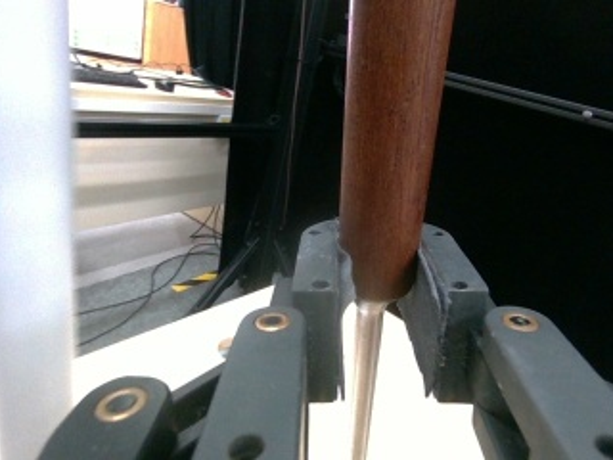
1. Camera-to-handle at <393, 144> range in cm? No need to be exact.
Estimated at 8 centimetres.
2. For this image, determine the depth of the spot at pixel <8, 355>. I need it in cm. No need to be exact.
11 centimetres, roughly.
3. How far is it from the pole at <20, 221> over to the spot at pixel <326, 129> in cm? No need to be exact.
They're about 138 centimetres apart.
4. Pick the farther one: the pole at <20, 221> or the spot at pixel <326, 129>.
I'd go with the spot at pixel <326, 129>.
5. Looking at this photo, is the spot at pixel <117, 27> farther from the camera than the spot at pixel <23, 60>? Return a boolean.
True
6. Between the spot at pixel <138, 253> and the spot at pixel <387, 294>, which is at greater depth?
It's the spot at pixel <138, 253>.
